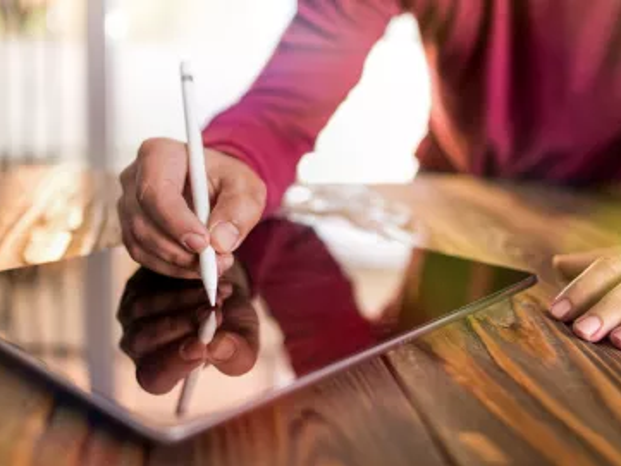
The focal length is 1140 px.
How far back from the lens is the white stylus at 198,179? 73.7 cm.
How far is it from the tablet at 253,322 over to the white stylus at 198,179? 11.7 cm.
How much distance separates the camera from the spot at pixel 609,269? 72.3 cm.
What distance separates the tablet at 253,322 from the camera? 66.6 cm.
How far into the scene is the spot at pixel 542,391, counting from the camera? 62.5 cm.
